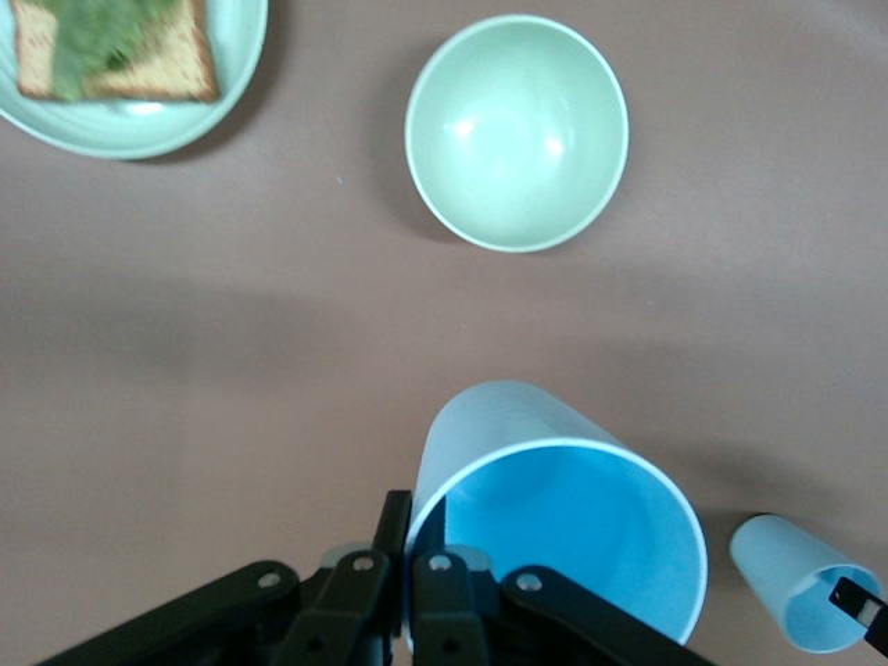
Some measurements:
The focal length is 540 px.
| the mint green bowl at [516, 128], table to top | 5.2 cm. |
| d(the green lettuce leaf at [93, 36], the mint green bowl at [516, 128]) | 25.7 cm. |
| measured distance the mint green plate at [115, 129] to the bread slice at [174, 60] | 6.3 cm. |
